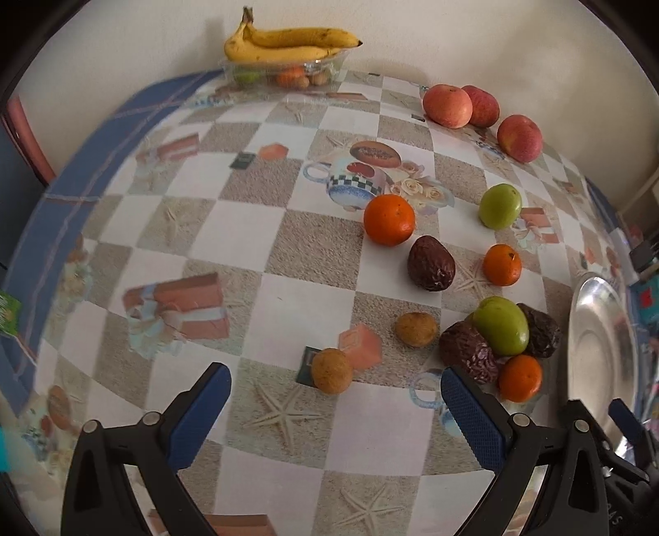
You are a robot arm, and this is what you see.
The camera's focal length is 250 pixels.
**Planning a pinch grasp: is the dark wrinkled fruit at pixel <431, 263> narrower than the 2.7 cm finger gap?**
no

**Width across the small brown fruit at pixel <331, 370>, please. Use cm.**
Best guess: 2.3 cm.

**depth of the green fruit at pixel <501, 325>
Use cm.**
That's 14.6 cm.

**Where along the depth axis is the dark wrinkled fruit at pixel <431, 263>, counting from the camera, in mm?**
Estimated at 158 mm.

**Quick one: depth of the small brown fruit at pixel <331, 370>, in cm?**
Close to 13.4 cm.

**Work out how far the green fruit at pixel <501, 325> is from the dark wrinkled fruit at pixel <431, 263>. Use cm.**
Close to 6.7 cm.

